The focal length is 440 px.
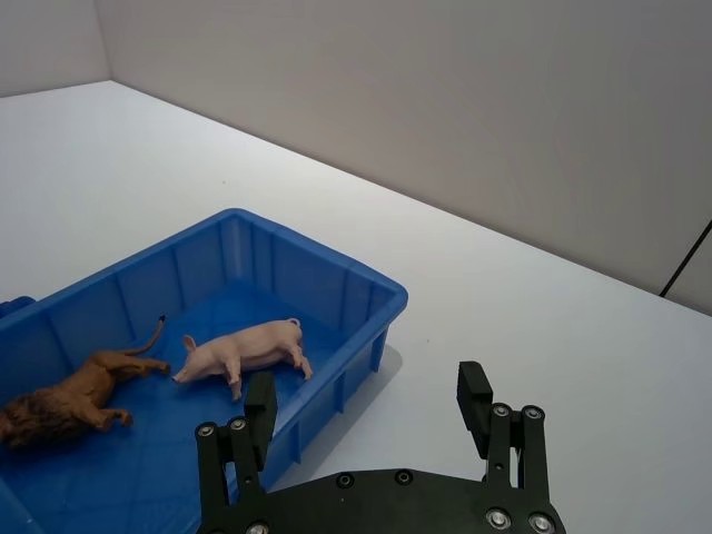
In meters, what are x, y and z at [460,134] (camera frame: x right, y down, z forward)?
(0.124, -0.156, 0.512)

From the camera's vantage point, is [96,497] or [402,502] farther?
[96,497]

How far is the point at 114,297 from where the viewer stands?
0.993ft

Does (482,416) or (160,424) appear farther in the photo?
(160,424)

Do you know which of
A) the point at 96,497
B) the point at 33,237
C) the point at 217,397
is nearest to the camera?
the point at 96,497

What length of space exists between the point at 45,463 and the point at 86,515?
4.6 cm

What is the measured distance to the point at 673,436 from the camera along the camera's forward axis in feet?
1.051

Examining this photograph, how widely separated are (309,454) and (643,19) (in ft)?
1.445

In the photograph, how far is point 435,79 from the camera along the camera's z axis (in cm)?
49.9

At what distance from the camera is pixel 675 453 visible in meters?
0.310

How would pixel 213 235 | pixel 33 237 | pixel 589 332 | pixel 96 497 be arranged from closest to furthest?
pixel 96 497 < pixel 213 235 < pixel 589 332 < pixel 33 237

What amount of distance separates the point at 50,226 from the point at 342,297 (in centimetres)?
34.0

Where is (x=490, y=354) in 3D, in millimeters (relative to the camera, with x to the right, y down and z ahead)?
(115, 73, 369)

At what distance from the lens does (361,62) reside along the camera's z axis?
1.779 ft

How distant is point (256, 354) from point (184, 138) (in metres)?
0.458

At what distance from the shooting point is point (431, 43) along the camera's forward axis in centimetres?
48.4

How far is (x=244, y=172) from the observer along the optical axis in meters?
0.584

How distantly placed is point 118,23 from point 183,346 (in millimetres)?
727

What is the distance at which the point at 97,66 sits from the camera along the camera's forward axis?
0.789m

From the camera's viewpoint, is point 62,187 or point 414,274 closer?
point 414,274

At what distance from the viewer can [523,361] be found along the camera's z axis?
0.367m

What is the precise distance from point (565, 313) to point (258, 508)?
1.277ft

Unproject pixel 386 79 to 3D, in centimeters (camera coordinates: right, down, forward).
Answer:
(4.0, -23.0, 53.3)
